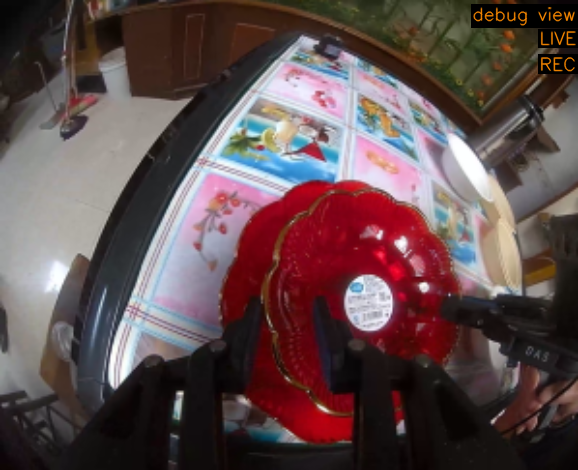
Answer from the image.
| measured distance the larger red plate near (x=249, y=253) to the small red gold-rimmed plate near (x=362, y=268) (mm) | 89 |
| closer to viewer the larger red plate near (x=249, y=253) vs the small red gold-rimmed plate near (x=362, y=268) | larger red plate |
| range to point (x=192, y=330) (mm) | 142 |
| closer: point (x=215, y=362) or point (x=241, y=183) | point (x=215, y=362) |
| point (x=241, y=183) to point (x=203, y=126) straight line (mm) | 89 |
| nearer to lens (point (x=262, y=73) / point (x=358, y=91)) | point (x=262, y=73) |
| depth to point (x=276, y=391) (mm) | 100 |
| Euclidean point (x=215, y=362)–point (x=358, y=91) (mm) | 449 |
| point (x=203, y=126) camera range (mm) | 207 |
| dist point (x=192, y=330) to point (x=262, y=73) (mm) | 361 |
